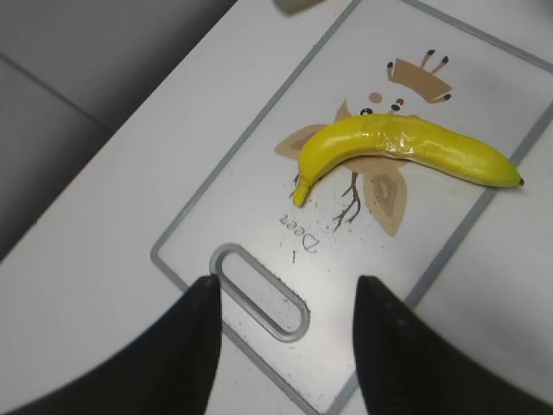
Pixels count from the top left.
The left-right offset of the banana with respect to the end effector is 10 cm right.
Along where the gripper points, the separation between its tips and the banana is 25 cm.
